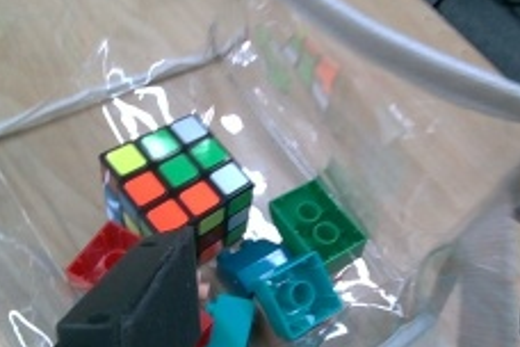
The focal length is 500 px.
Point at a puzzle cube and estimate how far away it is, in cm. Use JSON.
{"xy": [176, 181], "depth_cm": 23.8}
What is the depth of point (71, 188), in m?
0.286
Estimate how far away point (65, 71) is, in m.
0.324
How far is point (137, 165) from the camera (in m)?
0.237
